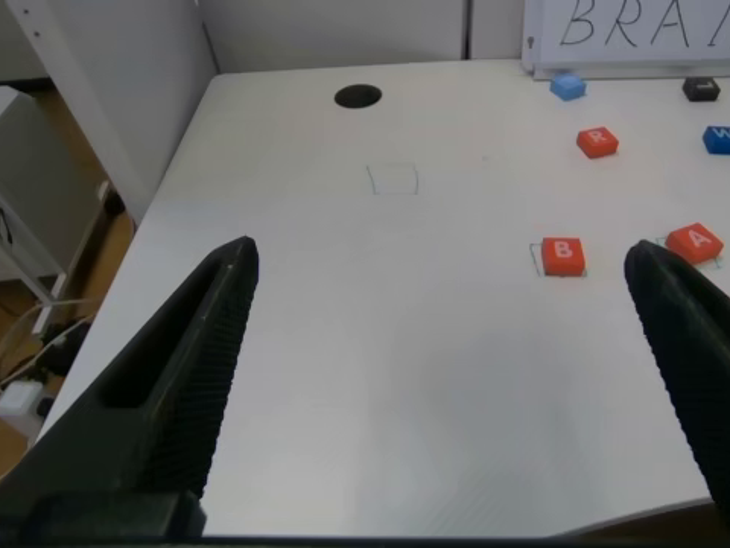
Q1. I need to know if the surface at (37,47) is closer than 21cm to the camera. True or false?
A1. False

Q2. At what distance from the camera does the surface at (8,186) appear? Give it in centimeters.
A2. 119.7cm

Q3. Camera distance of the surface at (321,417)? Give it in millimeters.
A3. 326mm

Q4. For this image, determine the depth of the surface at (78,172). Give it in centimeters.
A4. 147.3cm

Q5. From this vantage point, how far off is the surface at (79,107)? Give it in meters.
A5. 0.435m

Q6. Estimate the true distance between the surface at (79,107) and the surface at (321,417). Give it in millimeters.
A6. 338mm

